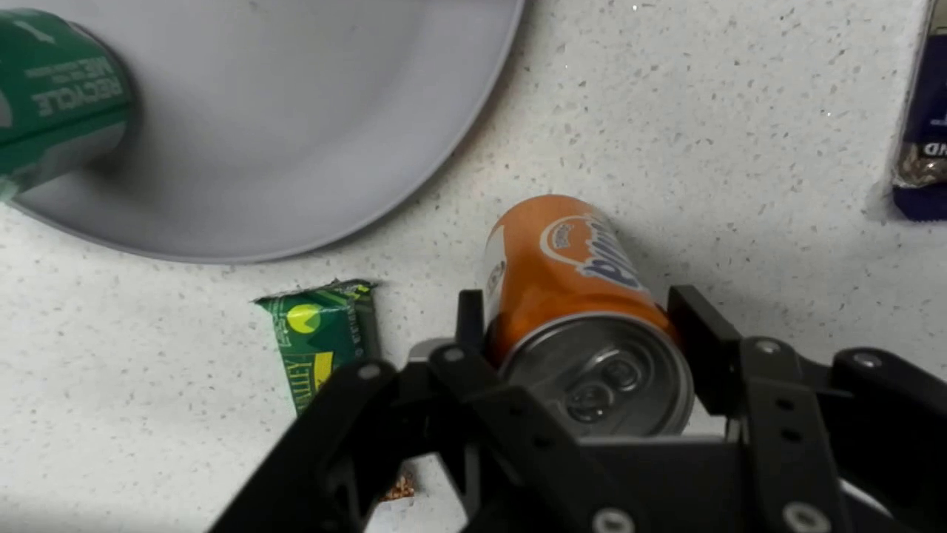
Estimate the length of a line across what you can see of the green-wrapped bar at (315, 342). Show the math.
Actual size ≈ 4.5 cm
Opposite edges: (280, 356), (377, 320)
Apparent size = sqrt((377 - 280)^2 + (356 - 320)^2) = 103 px
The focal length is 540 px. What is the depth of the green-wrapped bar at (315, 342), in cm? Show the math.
Distance from the camera = focal length * actual size / apparent size = 540 * 4.5 / 103 = 23.6 cm
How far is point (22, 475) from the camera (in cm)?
30.5
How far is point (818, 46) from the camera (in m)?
0.21
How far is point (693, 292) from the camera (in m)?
0.16
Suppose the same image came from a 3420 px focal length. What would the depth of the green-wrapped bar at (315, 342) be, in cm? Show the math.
Distance from the camera = focal length * actual size / apparent size = 3420 * 4.5 / 103 = 149.4 cm
